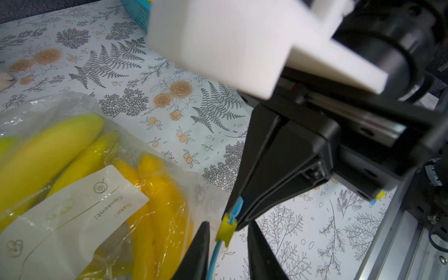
Query: What's the distance from my viewpoint to the yellow slider at <227, 230>? [mm] Answer in a sentence.
Result: The distance between the camera and the yellow slider at <227, 230> comes out to 93 millimetres.
